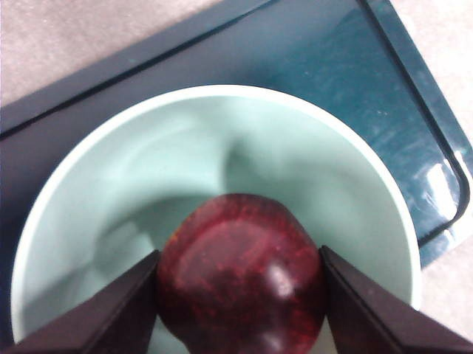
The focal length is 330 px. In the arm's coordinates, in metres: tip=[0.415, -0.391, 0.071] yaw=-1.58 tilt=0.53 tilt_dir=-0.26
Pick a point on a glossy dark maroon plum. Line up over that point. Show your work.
Glossy dark maroon plum: pixel (242, 290)
Going straight down, the gripper lands at: (244, 257)
Gap right in the image ≈ -0.006 m
Gap up in the image ≈ -0.005 m
Image right, in the arm's axes = (cos(yaw), sin(yaw)) = (cos(-1.58), sin(-1.58)) = (-0.009, -1.000)
Image up, in the arm's axes = (-sin(yaw), cos(yaw)) = (1.000, -0.009)
Move = gap right · image right + gap up · image up = -0.006 · (-0.009, -1.000) + (-0.005) · (1.000, -0.009) = (-0.005, 0.006) m
Target = tip + move = (0.415, -0.391) + (-0.005, 0.006) = (0.410, -0.385) m
Distance to move = √((-0.005)² + 0.006²) = 0.008 m
Lined up before the move (within 0.02 m)? 0.008 < 0.02, so yes
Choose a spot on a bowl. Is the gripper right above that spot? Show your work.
Bowl: pixel (186, 147)
Going straight down, the gripper lands at: (244, 257)
Gap right in the image ≈ -0.022 m
Gap up in the image ≈ 0.044 m
Image right, in the arm's axes = (cos(yaw), sin(yaw)) = (cos(-1.58), sin(-1.58)) = (-0.009, -1.000)
Image up, in the arm's axes = (-sin(yaw), cos(yaw)) = (1.000, -0.009)
Move = gap right · image right + gap up · image up = -0.022 · (-0.009, -1.000) + 0.044 · (1.000, -0.009) = (0.044, 0.022) m
Target = tip + move = (0.415, -0.391) + (0.044, 0.022) = (0.459, -0.369) m
Distance to move = √(0.044² + 0.022²) = 0.049 m
Lined up (within 0.02 m)? 0.049 ≥ 0.02, so no
